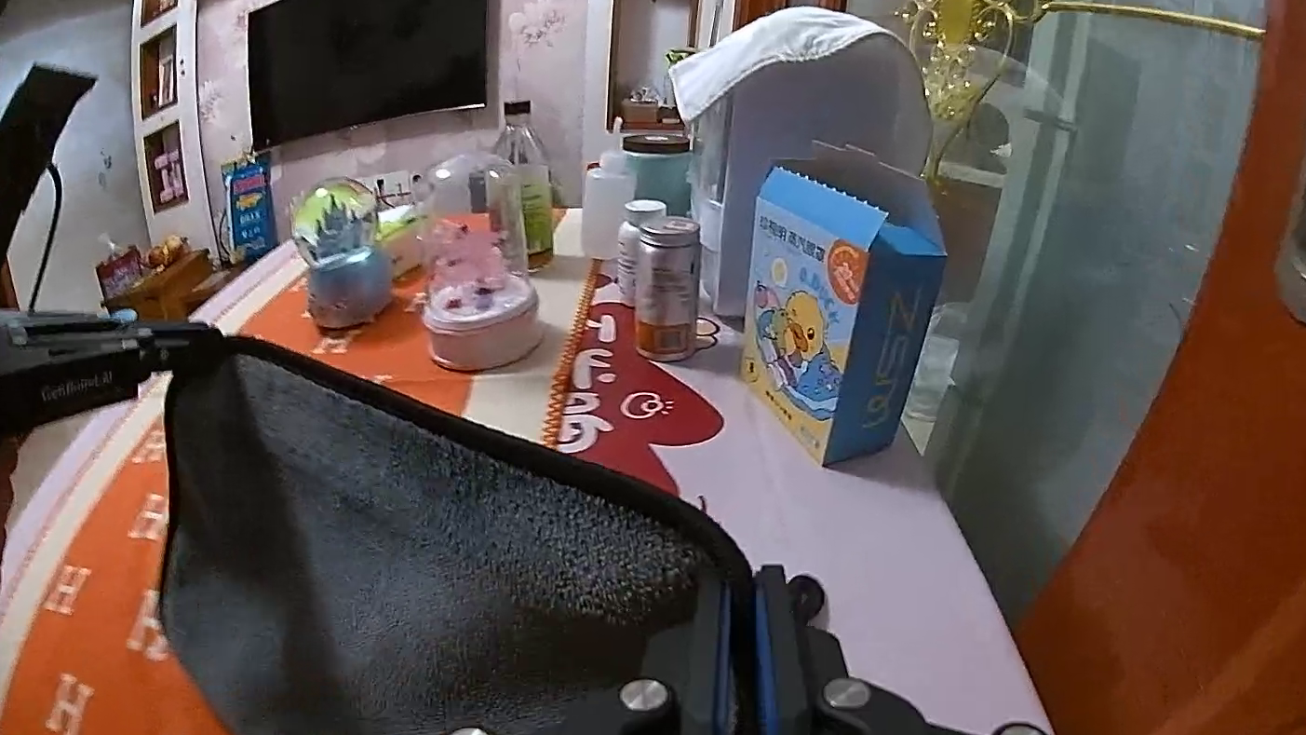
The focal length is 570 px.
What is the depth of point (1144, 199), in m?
0.269
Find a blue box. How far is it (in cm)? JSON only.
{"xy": [848, 247], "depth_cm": 30.7}
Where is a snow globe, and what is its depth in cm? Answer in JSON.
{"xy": [481, 306], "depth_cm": 43.2}
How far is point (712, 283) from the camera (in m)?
0.513
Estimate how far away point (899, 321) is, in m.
0.332
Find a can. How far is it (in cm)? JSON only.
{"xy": [667, 264], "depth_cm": 42.7}
